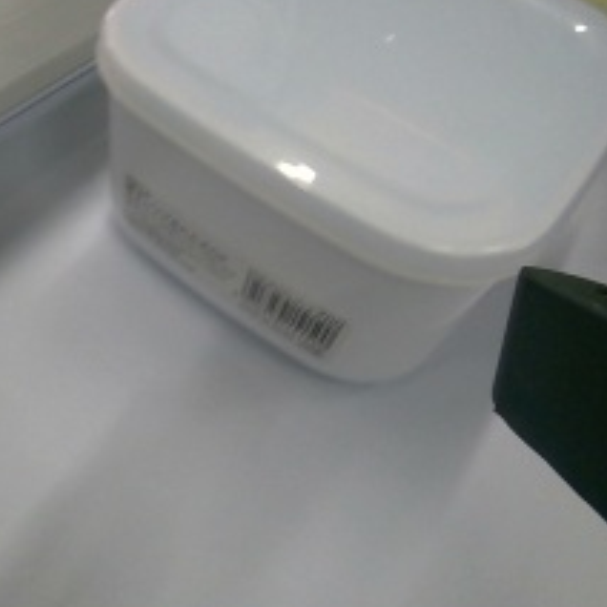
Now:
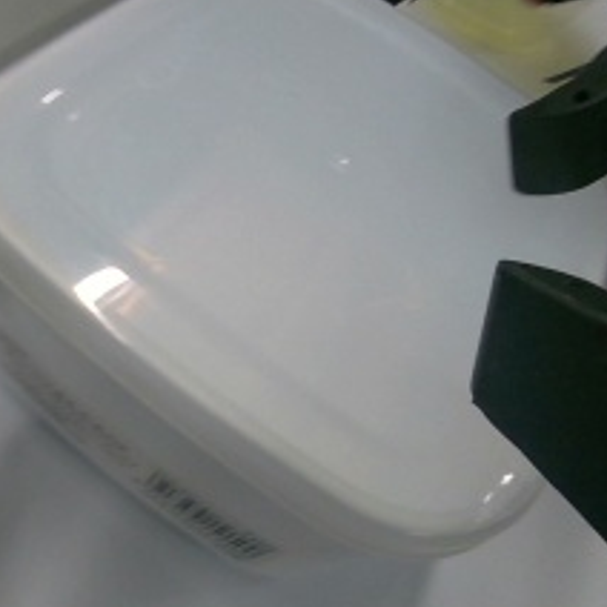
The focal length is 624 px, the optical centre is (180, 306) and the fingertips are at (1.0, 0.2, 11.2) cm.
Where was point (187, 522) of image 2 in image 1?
[275, 327]
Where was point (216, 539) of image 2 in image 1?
[298, 337]
